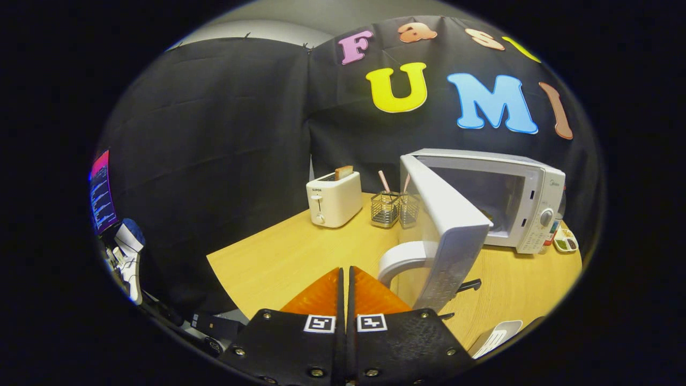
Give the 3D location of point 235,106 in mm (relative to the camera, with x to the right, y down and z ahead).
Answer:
(-543, -518, 599)

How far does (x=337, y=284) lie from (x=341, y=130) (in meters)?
0.903

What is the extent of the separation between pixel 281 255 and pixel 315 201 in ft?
0.685

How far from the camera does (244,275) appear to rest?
34.0 centimetres

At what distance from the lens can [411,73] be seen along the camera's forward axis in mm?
546

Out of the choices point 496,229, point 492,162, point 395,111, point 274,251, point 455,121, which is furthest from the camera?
point 395,111

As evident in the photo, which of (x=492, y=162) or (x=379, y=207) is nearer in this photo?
(x=492, y=162)

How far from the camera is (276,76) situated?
695mm

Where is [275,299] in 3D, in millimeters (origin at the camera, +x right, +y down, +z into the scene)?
(-145, 230, 276)

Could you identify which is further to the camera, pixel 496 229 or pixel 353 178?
pixel 353 178

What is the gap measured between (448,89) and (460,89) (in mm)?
54

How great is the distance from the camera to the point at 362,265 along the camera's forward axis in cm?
37.1

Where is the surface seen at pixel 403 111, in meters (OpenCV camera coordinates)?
(0.241, -0.440, 0.648)

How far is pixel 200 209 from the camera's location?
58.4 centimetres

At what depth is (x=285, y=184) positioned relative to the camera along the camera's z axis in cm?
92.4

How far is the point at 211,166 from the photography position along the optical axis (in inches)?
23.51

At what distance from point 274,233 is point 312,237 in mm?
159

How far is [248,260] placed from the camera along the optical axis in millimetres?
405

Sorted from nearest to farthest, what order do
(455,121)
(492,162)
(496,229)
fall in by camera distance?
(492,162) → (496,229) → (455,121)

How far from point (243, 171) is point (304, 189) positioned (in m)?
0.394

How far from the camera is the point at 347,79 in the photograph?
0.740 meters

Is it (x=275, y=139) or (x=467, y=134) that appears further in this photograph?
(x=275, y=139)
